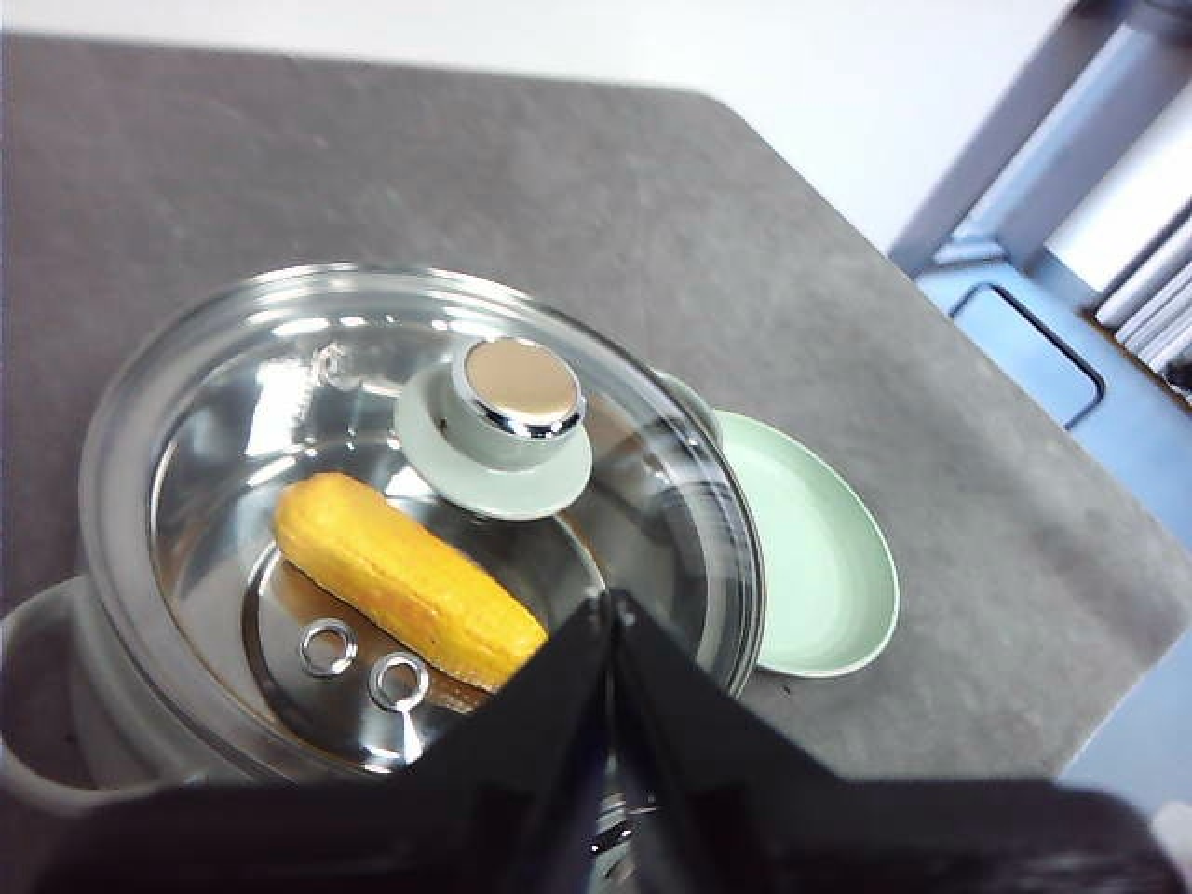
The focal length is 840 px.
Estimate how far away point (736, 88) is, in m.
1.134
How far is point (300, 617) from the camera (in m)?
0.332
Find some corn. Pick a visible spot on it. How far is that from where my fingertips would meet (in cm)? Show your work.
Where the fingertips would meet: pixel (609, 619), depth: about 13.3 cm
Corn: pixel (410, 583), depth: about 33.3 cm
Forward = object depth - fingertip depth = 33.3 - 13.3 = 20.0 cm
Right of the fingertips: about -7.8 cm
Down from the fingertips: about 2.7 cm
Total distance = sqrt(forward^2 + right^2 + down^2) = sqrt(20.0^2 + (-7.8)^2 + 2.7^2) = 21.6 cm
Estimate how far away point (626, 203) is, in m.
0.799
